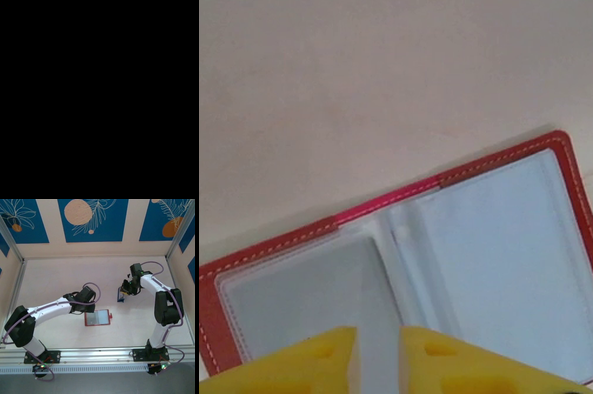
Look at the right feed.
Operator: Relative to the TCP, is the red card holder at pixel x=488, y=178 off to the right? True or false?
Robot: true
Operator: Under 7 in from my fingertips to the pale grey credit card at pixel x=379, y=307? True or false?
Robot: true
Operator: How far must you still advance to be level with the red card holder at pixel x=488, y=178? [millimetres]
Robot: 95
